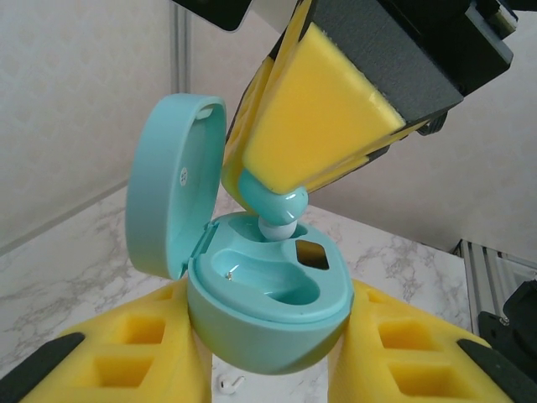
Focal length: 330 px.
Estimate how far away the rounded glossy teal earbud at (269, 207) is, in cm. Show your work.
Actual size ≈ 1.6 cm
Edge pixels: (244, 200), (298, 217)
Size in the image = sqrt((298 - 244)^2 + (217 - 200)^2) = 57 px
Depth = focal length * actual size / size in the image = 330 * 1.6 / 57 = 9.3 cm
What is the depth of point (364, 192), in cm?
75.4
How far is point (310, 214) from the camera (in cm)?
71.8
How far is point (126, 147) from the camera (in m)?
0.731
